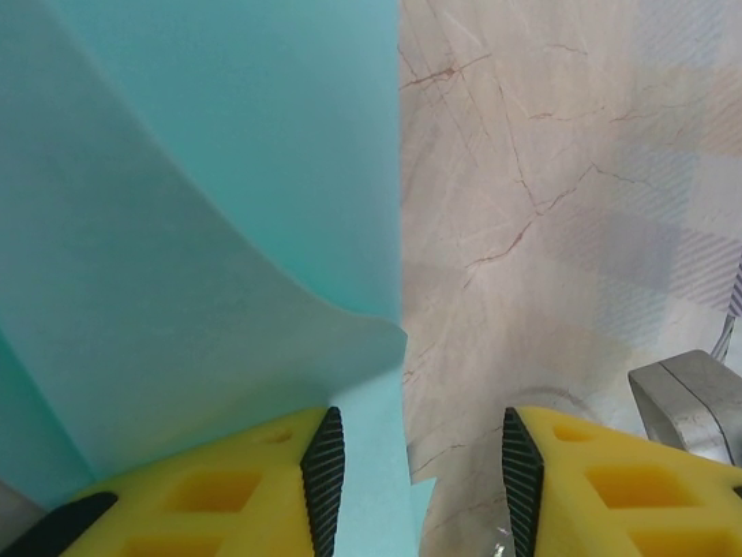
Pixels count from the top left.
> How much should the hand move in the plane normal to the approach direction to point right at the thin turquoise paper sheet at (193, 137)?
1.1 inches to the left / 2.1 inches up
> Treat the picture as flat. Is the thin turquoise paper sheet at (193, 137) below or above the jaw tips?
above
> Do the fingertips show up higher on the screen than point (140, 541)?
yes
